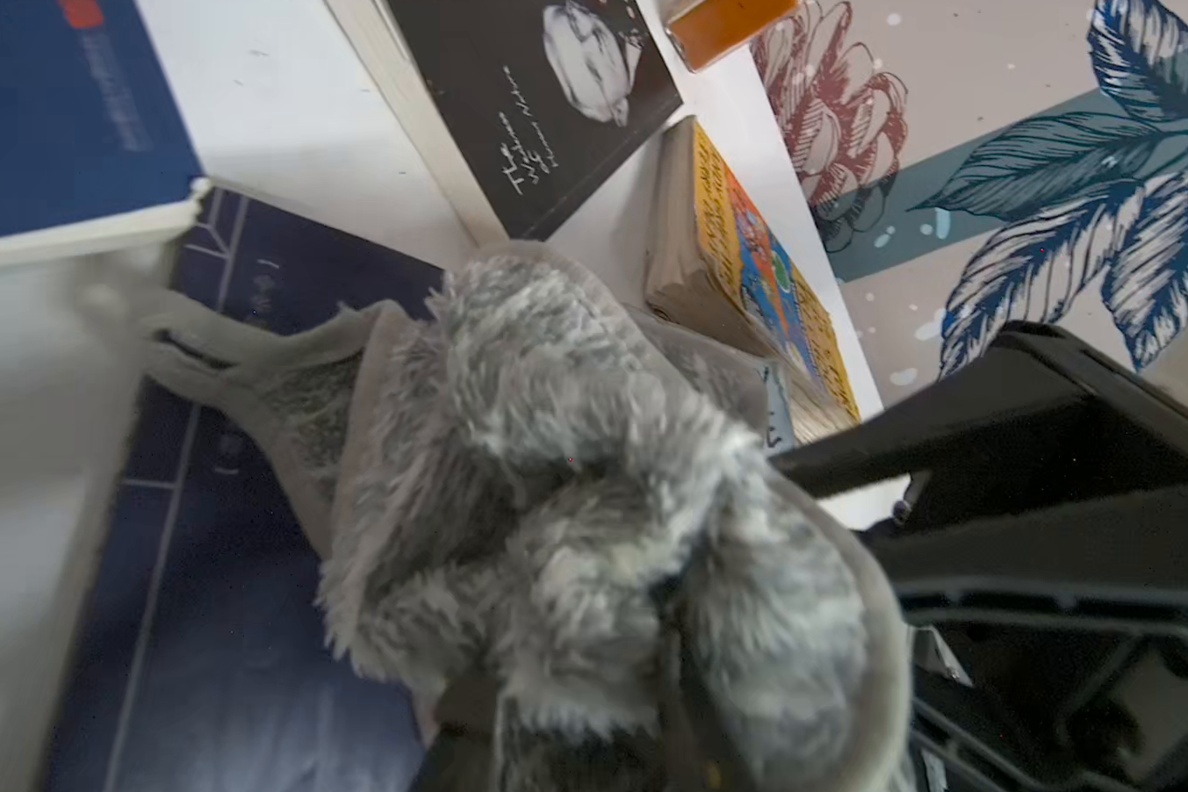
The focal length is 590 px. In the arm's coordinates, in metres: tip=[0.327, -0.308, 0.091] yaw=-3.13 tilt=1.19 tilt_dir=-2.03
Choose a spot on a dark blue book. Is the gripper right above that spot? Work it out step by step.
Dark blue book: at (226, 744)
Going straight down, the gripper lands at: (580, 656)
Offset right in the picture ≈ -0.024 m
Offset up in the picture ≈ -0.014 m
Picture right, in the arm's axes = (cos(yaw), sin(yaw)) = (cos(-3.13), sin(-3.13)) = (-1.000, -0.012)
Picture up, in the arm's axes = (-sin(yaw), cos(yaw)) = (0.012, -1.000)
Move = offset right × picture right + offset up × picture up = -0.024 × (-1.000, -0.012) + (-0.014) × (0.012, -1.000) = (0.024, 0.014) m
New position = tip + move = (0.327, -0.308) + (0.024, 0.014) = (0.351, -0.294) m
Distance to move = √(0.024² + 0.014²) = 0.028 m
Lined up (within 0.02 m)? 0.028 ≥ 0.02, so no
